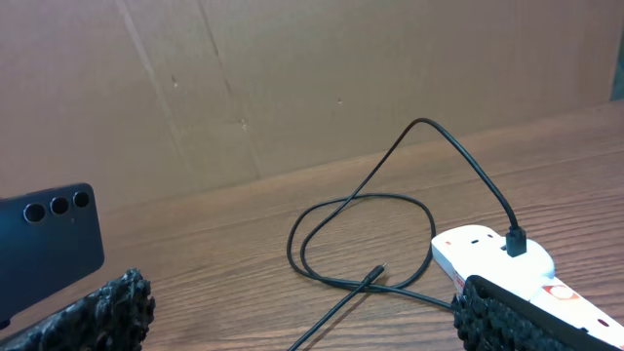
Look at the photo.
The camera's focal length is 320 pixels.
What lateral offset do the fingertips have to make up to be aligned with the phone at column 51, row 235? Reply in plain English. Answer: Relative to the jaws, the side-to-side position of the phone at column 51, row 235 is 0.189m left.
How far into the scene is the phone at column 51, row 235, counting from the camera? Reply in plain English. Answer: In this image, the depth of the phone at column 51, row 235 is roughly 0.229m.
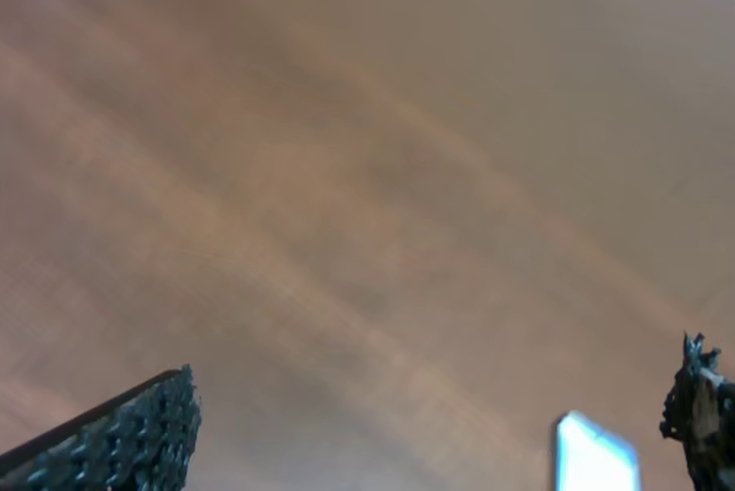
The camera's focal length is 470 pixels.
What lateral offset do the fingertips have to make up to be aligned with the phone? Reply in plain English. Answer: Relative to the jaws, the side-to-side position of the phone is 0.142m right.
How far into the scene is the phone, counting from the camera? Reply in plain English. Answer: In this image, the depth of the phone is roughly 0.381m.
